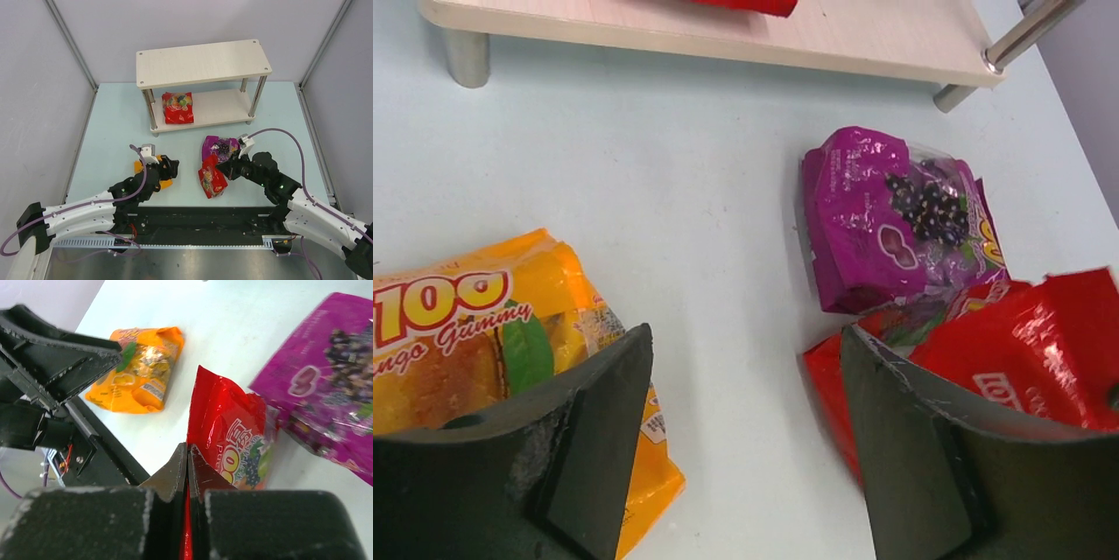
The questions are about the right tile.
> In which lateral direction, left or right, does the orange-yellow bag at (472, 343) sit relative to the gripper?
left
> How far does the camera sit from the red bag at (1026, 356)? Roughly is fine. Don't use digits.
two hundred one millimetres
> Do you need to move left to be aligned with the red bag at (1026, 356)? Return a boolean.
false
> Forward distance along the gripper's pointing direction, fingertips to the orange-yellow bag at (472, 343)? Roughly is fine. Don't use digits.
seven millimetres
